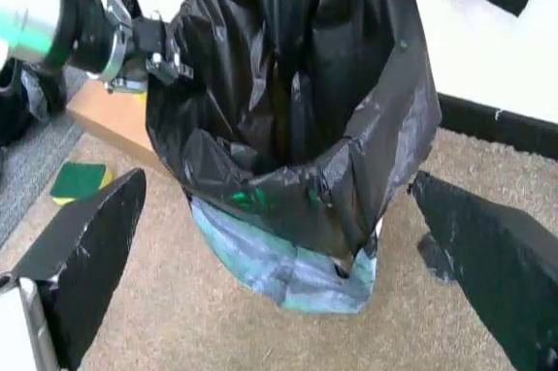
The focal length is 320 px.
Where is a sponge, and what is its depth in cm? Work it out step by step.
Position in the image: (80, 180)
Opposite edges: (52, 187), (109, 170)
Apparent span = √((109 − 52)² + (187 − 170)²) = 59 px
True span ≈ 11.9 cm
Depth = focal length × true span / apparent span = 320 × 11.9 / 59 = 64.5 cm
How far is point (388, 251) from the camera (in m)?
0.469
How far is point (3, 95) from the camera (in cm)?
67.2
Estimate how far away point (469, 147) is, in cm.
52.3
